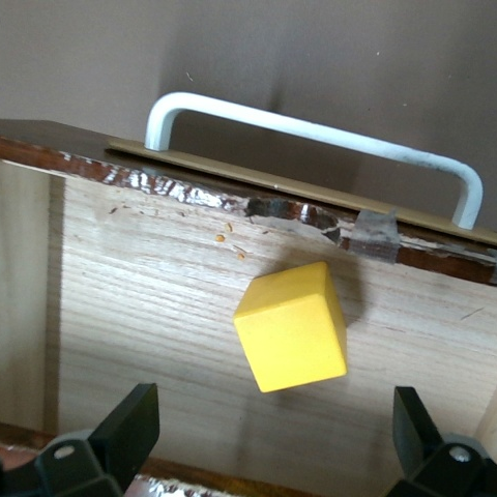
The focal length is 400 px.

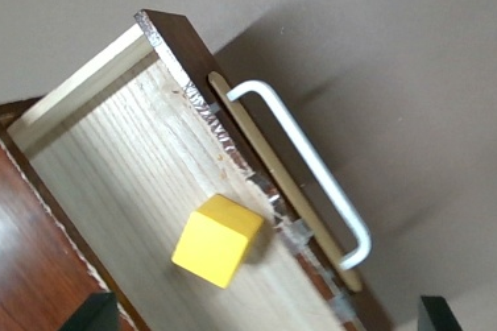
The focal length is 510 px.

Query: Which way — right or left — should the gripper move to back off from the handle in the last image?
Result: left
